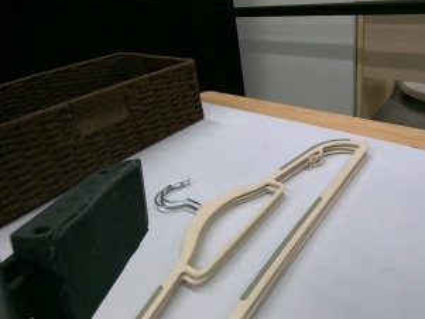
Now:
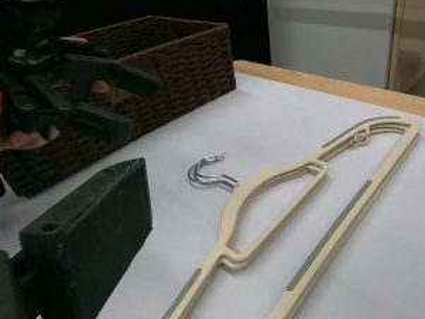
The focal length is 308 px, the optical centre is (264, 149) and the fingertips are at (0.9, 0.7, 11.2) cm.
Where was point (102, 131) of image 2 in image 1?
[71, 163]
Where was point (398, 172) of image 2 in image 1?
[348, 189]
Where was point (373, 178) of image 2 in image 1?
[324, 195]
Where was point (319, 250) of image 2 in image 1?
[272, 262]
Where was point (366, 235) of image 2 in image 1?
[316, 246]
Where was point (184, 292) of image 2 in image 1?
[146, 308]
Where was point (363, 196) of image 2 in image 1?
[313, 212]
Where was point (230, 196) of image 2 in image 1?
[193, 218]
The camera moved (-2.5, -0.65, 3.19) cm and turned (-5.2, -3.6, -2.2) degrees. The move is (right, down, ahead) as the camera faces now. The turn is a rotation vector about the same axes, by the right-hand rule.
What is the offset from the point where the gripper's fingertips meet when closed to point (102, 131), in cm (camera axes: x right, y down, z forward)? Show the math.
In image 1: (71, 163)
Lens distortion: small
With the camera's turn undone = (71, 163) rotated by (5.2, 3.6, 2.2) degrees = (97, 128)
Parallax in x = 97 - 102 = -5 px, too small to triangulate
Depth by eye ≈ 23.8 cm
Right of the camera ≈ -12.7 cm
Down from the camera ≈ -1.3 cm
Offset = (right, down, depth) - fingertips = (-12.7, -1.3, 23.8) - (0.9, 0.7, 11.2) = (-13.6, -2.0, 12.6) cm
Would closing now pinch that exact spot? no
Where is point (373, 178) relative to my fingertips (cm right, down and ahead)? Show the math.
In image 1: (324, 195)
Lens distortion: small
With the camera's turn undone = (324, 195) rotated by (5.2, 3.6, 2.2) degrees = (342, 170)
Parallax in x = 342 - 373 = -31 px
Pixels from centre = 342 - 264 = 78 px
Depth = (focal length * move right - pixels from centre * move ahead) / parallax = (308 * (-2.5) - 78 * 3.19) / (-31) = (-770 - 248.82) / (-31) = -1018.82 / (-31) = 32.9 cm
Right of the camera = (x - centre x) * depth / focal length = (373 - 264) * 32.9 / 308 = 11.6 cm
Down from the camera = (y - centre y) * depth / focal length = (178 - 149) * 32.9 / 308 = 3.1 cm
Offset = (right, down, depth) - fingertips = (11.6, 3.1, 32.9) - (0.9, 0.7, 11.2) = (10.7, 2.4, 21.7) cm
Would closing now pinch that exact spot? no
